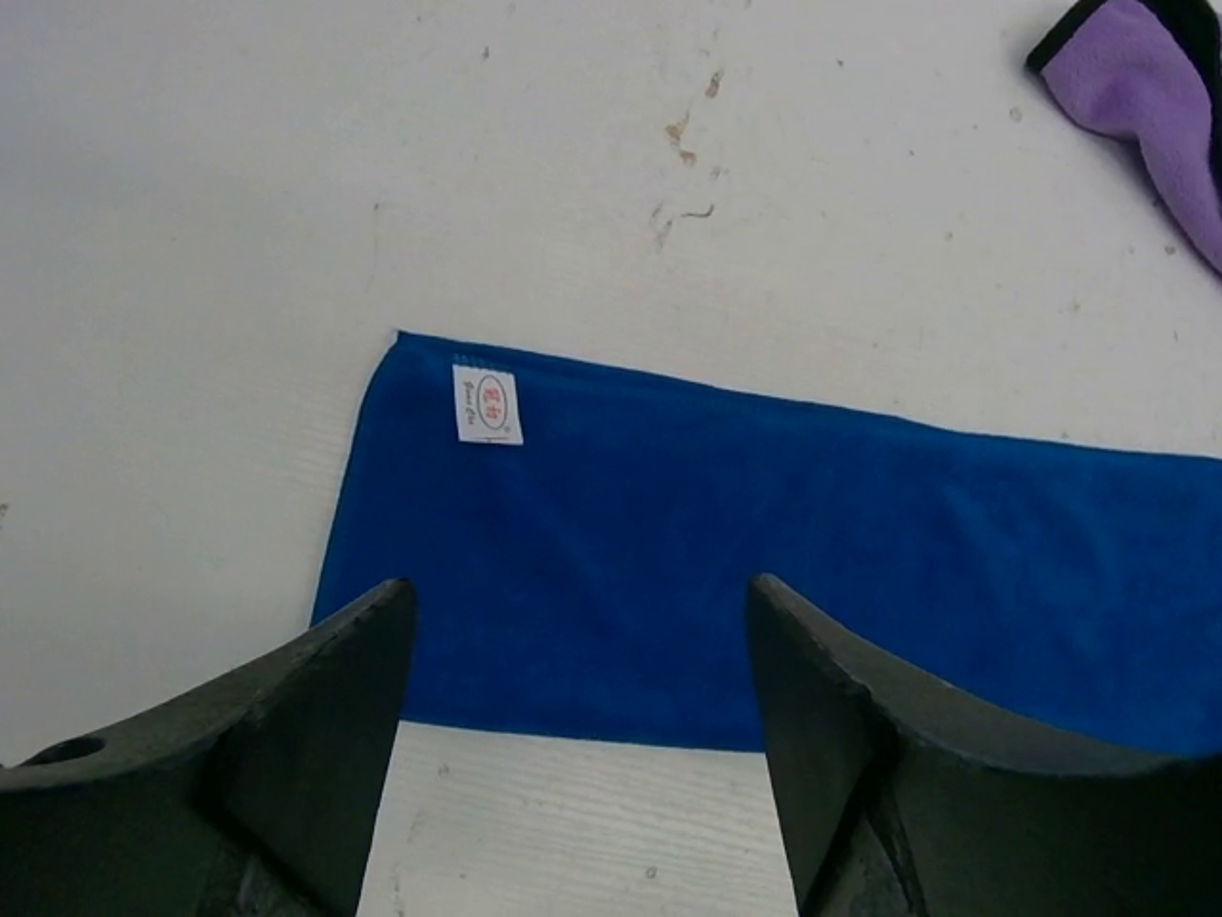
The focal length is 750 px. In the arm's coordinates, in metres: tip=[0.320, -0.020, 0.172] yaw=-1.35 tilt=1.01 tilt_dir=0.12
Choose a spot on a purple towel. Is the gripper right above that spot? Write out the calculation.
Purple towel: pixel (1127, 65)
Spot straight below the gripper: (539, 587)
Error right in the picture: about 0.282 m
Error up in the picture: about 0.253 m
Picture right, in the arm's axes = (cos(yaw), sin(yaw)) = (cos(-1.35), sin(-1.35)) = (0.219, -0.976)
Picture up, in the arm's axes = (-sin(yaw), cos(yaw)) = (0.976, 0.219)
Move = error right * picture right + error up * picture up = 0.282 * (0.219, -0.976) + 0.253 * (0.976, 0.219) = (0.309, -0.220) m
Target = tip + move = (0.320, -0.020) + (0.309, -0.220) = (0.629, -0.240) m
Distance to move = sqrt(0.309^2 + (-0.220)^2) = 0.379 m
Lined up (within 0.02 m)? 0.379 >= 0.02, so no
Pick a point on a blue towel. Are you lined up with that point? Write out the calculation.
Blue towel: pixel (579, 558)
Spot straight below the gripper: (539, 587)
Error right in the picture: about 0.016 m
Error up in the picture: about 0.012 m
Picture right, in the arm's axes = (cos(yaw), sin(yaw)) = (cos(-1.35), sin(-1.35)) = (0.219, -0.976)
Picture up, in the arm's axes = (-sin(yaw), cos(yaw)) = (0.976, 0.219)
Move = error right * picture right + error up * picture up = 0.016 * (0.219, -0.976) + 0.012 * (0.976, 0.219) = (0.015, -0.013) m
Target = tip + move = (0.320, -0.020) + (0.015, -0.013) = (0.335, -0.033) m
Distance to move = sqrt(0.015^2 + (-0.013)^2) = 0.01985 m
Lined up (within 0.02 m)? 0.01985 < 0.02, so yes
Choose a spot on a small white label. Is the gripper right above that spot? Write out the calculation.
Small white label: pixel (485, 392)
Spot straight below the gripper: (539, 587)
Error right in the picture: about -0.023 m
Error up in the picture: about 0.080 m
Picture right, in the arm's axes = (cos(yaw), sin(yaw)) = (cos(-1.35), sin(-1.35)) = (0.219, -0.976)
Picture up, in the arm's axes = (-sin(yaw), cos(yaw)) = (0.976, 0.219)
Move = error right * picture right + error up * picture up = -0.023 * (0.219, -0.976) + 0.080 * (0.976, 0.219) = (0.073, 0.040) m
Target = tip + move = (0.320, -0.020) + (0.073, 0.040) = (0.393, 0.020) m
Distance to move = sqrt(0.073^2 + 0.040^2) = 0.083 m
Lined up (within 0.02 m)? 0.083 >= 0.02, so no
